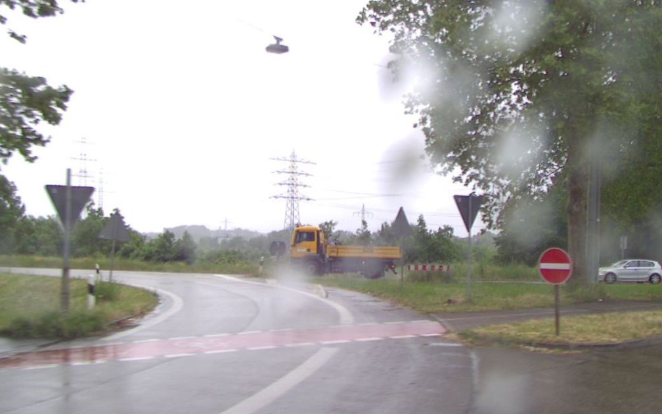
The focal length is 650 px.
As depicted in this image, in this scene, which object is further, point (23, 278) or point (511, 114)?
point (23, 278)

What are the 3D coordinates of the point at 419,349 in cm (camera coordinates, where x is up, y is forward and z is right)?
(-213, 1012, 137)

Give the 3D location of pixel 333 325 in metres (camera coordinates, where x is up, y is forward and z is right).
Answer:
(-2.38, 13.47, 0.06)

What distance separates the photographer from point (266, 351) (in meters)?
10.0

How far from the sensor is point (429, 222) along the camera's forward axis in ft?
168

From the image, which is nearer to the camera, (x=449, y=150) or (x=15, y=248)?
(x=449, y=150)

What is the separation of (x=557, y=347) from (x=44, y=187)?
1095 centimetres

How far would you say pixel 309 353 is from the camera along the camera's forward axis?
972 cm

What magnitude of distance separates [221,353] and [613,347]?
20.4ft

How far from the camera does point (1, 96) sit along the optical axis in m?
14.7

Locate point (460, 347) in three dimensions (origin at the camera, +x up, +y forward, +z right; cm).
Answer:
(-214, 1029, 204)

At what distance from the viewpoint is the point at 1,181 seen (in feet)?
178

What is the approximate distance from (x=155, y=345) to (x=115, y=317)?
464cm

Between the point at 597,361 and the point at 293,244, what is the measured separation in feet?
101

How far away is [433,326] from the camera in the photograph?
13.3 metres

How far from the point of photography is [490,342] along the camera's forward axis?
35.4 feet

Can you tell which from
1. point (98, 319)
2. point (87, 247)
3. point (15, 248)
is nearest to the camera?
point (98, 319)

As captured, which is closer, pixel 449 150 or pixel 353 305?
pixel 353 305

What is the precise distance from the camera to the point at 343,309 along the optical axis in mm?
17162

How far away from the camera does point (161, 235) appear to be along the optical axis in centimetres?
4914

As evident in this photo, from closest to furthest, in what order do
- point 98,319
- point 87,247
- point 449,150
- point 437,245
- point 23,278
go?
point 98,319 → point 449,150 → point 23,278 → point 437,245 → point 87,247

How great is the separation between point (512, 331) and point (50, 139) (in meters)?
10.3

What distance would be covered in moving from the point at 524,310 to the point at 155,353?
9954mm
